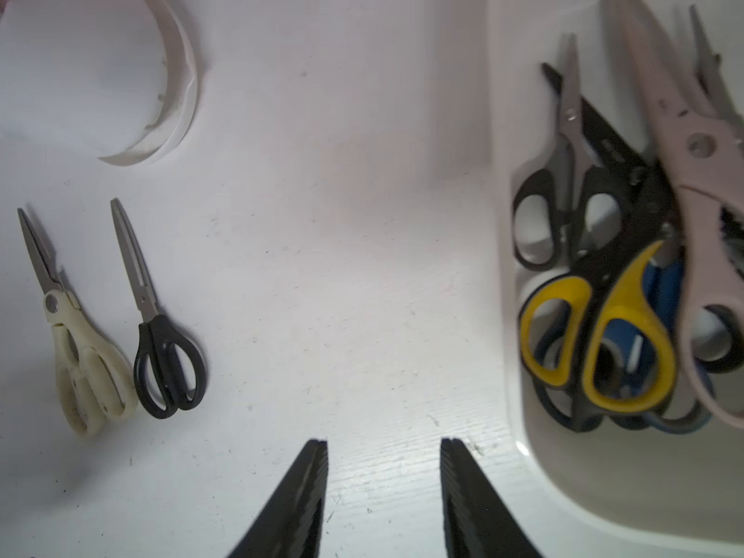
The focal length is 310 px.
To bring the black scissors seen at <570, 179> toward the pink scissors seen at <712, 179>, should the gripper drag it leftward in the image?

no

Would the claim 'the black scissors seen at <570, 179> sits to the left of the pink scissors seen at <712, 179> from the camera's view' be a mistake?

no

